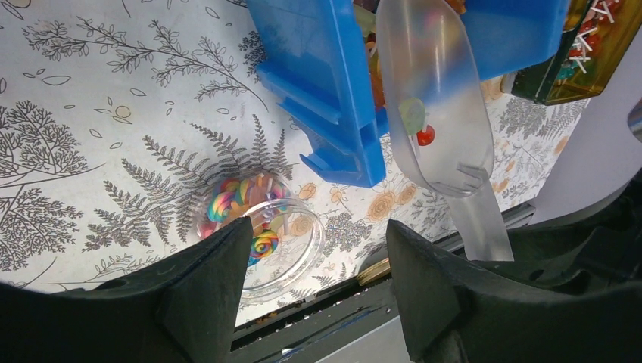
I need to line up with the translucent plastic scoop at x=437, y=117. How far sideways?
right by 6.4 centimetres
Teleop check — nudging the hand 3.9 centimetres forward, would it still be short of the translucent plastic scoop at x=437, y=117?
yep
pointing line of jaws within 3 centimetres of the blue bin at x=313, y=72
nope
